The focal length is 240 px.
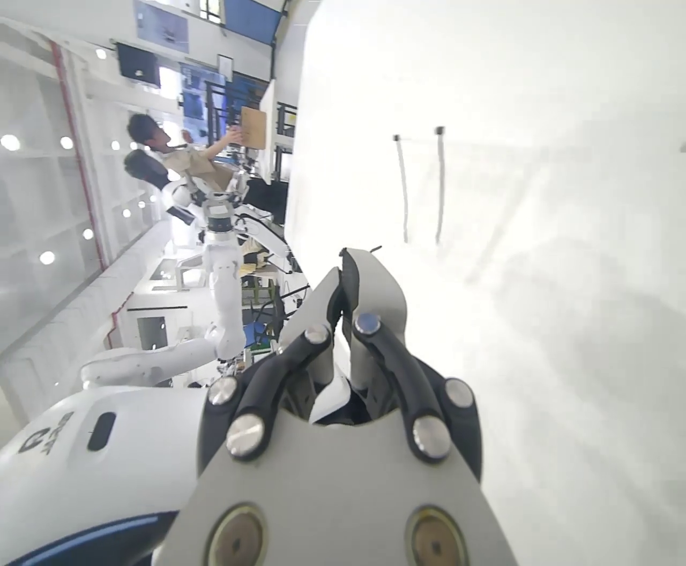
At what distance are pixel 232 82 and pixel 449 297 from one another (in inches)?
195.09

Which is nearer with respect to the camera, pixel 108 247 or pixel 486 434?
pixel 486 434

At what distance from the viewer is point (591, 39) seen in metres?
0.116

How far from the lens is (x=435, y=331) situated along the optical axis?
211 mm

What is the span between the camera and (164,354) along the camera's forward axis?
0.643 metres

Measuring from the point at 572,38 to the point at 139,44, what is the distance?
5.295m

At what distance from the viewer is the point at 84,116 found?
11.382ft

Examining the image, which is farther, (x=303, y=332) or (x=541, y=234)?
(x=541, y=234)

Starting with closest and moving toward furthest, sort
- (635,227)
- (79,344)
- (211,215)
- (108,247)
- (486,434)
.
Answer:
(635,227) → (486,434) → (211,215) → (79,344) → (108,247)

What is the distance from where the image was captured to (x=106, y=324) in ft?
12.042

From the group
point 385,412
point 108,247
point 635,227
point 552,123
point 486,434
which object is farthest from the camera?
point 108,247

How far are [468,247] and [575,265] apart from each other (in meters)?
0.067

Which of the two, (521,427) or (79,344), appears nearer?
(521,427)

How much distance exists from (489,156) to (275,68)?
5.252m

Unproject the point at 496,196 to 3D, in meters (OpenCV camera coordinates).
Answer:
(0.092, -0.047, 0.162)

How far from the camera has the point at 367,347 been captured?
0.271 feet

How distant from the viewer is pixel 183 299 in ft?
14.289

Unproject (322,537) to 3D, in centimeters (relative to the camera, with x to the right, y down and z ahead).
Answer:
(-0.7, 5.0, 4.4)

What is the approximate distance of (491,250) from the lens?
0.165 metres

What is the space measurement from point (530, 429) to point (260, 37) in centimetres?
526.3

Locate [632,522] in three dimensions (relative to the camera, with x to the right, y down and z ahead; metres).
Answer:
(0.118, 0.111, 0.100)

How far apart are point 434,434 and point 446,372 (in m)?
0.163

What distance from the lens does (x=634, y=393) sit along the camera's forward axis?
0.103 meters
